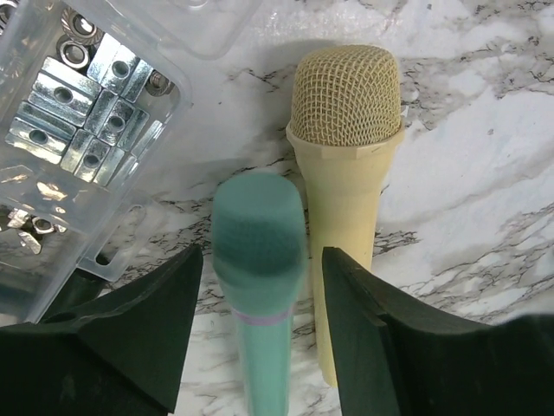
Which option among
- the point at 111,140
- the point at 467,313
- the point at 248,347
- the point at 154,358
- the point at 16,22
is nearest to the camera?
the point at 154,358

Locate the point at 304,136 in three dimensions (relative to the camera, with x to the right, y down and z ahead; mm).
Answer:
(10, -30, 136)

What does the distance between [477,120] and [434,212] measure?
6.3 centimetres

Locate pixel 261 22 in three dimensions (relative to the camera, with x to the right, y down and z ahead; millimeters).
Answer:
(-7, -79, 140)

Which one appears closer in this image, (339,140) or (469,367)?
(469,367)

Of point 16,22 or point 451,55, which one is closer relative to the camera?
point 16,22

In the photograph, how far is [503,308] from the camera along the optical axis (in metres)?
0.317

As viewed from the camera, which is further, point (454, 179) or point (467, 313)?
point (467, 313)

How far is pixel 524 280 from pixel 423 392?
31.6cm

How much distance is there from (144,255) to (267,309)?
0.073 meters

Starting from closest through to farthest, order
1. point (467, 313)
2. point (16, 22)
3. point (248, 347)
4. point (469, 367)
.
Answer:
point (469, 367) → point (16, 22) → point (248, 347) → point (467, 313)

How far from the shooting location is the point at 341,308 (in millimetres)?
109

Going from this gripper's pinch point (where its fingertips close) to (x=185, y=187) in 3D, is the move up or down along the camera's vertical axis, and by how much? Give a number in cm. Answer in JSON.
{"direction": "up", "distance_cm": 3.1}

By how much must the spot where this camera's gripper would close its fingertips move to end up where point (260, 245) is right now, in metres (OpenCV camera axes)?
(-0.001, -0.005, -0.009)

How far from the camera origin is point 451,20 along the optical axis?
16.2 centimetres

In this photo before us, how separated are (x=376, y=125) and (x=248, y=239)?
6.7 centimetres

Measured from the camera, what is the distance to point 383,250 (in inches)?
9.05

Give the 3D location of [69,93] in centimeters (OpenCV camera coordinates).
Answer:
(-7.9, -4.5, 12.7)

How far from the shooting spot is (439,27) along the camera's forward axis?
0.162 m

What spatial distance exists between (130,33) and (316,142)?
81 mm

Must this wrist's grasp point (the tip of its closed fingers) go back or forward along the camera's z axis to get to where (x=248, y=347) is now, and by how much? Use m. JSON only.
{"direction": "forward", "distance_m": 0.040}

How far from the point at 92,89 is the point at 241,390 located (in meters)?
0.236

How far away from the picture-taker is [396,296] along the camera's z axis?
89 millimetres

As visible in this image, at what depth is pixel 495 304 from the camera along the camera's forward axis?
309 mm

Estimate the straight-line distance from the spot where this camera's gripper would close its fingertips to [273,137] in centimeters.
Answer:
5.8

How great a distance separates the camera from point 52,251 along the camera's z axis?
15.6 centimetres

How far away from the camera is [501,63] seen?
0.182 meters
